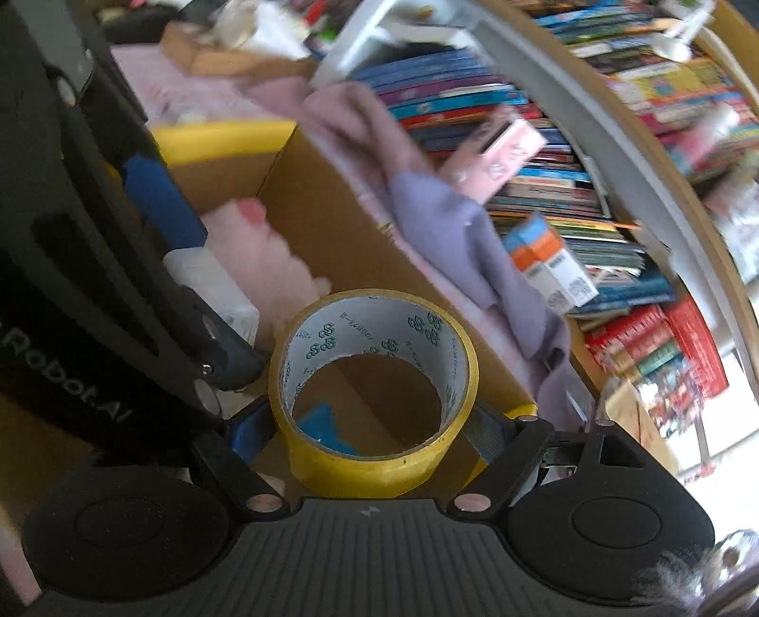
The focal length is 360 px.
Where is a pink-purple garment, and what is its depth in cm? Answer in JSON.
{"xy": [451, 230], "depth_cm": 40.0}
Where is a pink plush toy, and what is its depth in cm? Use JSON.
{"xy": [254, 253], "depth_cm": 19.0}
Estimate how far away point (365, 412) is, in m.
0.25
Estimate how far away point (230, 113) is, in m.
0.38
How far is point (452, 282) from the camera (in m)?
0.43
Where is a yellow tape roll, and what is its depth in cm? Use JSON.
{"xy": [356, 322], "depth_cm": 15.2}
